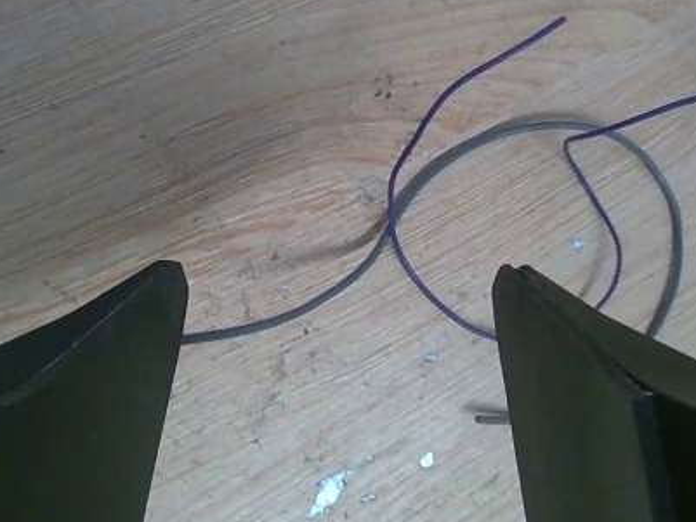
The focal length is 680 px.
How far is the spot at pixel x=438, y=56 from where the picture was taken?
Around 223 millimeters.
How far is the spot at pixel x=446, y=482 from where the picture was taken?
Around 239 millimeters.
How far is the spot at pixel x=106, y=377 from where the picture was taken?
Around 102 millimeters.
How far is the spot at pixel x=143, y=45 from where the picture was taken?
Around 192 millimeters.
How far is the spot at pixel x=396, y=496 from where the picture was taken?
Around 233 millimeters.
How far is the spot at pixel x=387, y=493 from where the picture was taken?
Around 232 millimeters.
